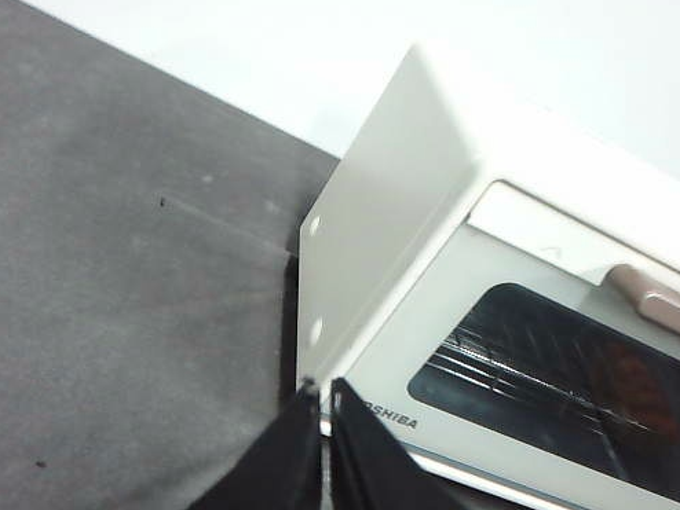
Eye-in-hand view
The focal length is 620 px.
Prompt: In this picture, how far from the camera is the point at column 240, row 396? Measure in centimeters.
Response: approximately 37 cm

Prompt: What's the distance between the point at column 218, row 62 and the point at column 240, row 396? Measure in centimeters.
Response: approximately 43 cm

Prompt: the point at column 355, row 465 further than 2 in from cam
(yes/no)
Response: yes

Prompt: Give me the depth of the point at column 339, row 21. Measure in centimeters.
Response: approximately 65 cm

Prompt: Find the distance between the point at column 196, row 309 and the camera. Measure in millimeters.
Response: approximately 405 mm

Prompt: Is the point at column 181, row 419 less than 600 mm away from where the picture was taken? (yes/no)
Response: yes

